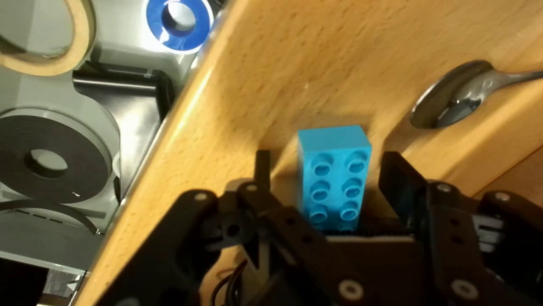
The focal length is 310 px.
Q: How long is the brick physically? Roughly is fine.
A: about 56 millimetres
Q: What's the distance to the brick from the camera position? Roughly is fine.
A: about 151 millimetres
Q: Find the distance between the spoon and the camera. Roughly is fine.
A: about 141 millimetres
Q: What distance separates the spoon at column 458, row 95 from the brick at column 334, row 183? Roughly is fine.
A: about 68 millimetres
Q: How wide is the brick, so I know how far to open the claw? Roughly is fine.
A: about 32 millimetres
